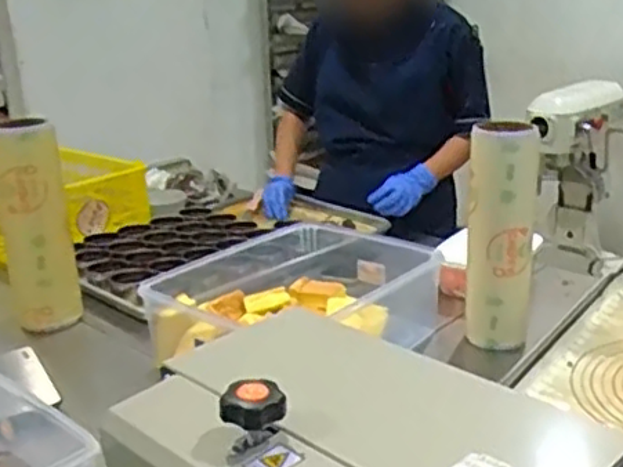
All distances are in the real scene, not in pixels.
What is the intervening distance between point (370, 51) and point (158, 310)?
2.949ft

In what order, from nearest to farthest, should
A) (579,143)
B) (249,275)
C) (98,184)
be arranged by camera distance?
(249,275) < (98,184) < (579,143)

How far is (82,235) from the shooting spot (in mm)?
1529

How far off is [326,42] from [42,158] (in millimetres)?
858

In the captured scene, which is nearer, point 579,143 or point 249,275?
point 249,275

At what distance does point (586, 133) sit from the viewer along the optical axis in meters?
2.60

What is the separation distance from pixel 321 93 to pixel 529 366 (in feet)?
3.35

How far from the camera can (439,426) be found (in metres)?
0.52

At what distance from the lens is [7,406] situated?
92.8 cm

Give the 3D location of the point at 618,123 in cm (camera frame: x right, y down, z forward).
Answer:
(106.7, -38.3, 271.4)

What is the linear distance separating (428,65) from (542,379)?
34.89 inches

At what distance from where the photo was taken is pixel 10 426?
0.94 m

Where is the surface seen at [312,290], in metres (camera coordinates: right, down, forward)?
(0.002, 0.090, 1.250)

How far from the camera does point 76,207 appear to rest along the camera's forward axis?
1525 mm

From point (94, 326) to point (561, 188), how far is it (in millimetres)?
2032

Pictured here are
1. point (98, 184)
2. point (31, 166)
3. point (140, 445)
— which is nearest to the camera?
point (140, 445)

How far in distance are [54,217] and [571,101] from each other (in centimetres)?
192.9

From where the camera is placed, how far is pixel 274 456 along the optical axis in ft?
1.51

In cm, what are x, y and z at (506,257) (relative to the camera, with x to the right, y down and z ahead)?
(27.0, 3.3, 108.7)

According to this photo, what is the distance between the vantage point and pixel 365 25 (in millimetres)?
1781

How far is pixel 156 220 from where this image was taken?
5.406 feet

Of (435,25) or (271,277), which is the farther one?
(435,25)

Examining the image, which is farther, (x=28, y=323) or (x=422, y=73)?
(x=422, y=73)
